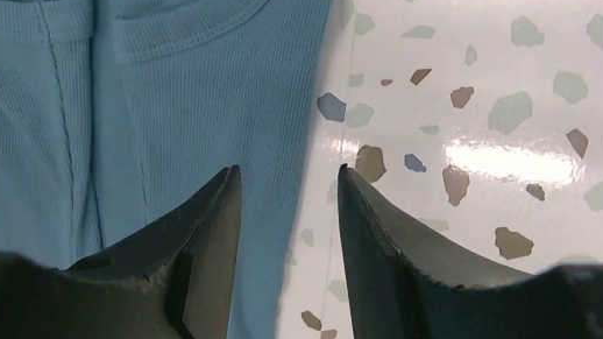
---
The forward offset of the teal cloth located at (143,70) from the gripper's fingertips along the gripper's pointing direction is 0.078 m.
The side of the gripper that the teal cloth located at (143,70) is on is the left.
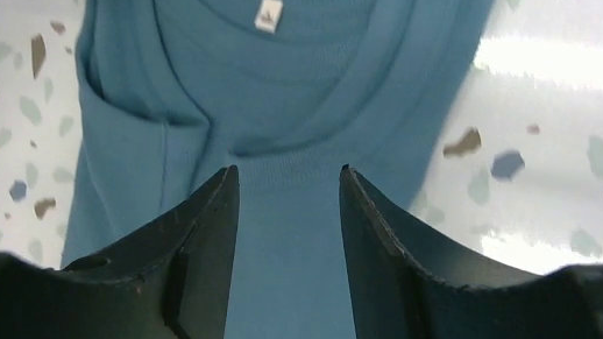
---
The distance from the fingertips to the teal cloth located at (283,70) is 0.100 m.
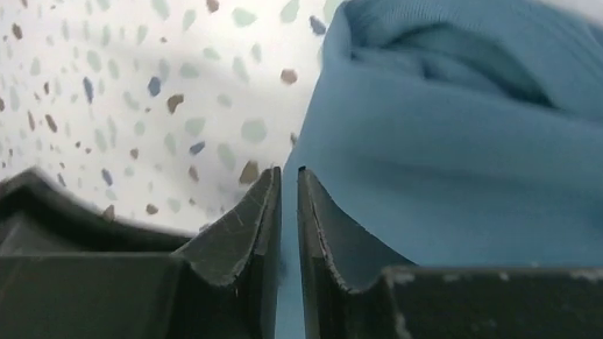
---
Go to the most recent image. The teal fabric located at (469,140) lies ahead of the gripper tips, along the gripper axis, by 0.015 m.
